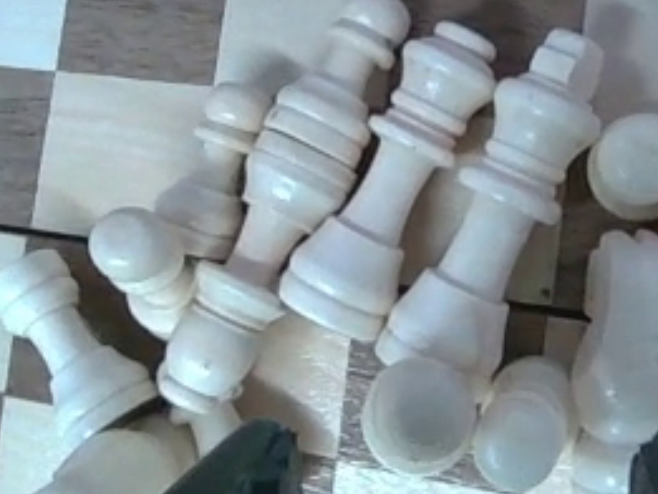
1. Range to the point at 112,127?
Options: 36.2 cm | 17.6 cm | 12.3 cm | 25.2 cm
17.6 cm
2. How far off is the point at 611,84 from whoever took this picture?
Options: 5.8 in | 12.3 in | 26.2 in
5.8 in
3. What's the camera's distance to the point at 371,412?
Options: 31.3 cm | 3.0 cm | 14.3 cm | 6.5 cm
14.3 cm
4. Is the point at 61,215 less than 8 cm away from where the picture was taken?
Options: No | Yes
No
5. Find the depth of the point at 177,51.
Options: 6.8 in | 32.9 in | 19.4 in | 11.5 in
6.8 in
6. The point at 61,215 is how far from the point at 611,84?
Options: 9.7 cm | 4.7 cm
9.7 cm
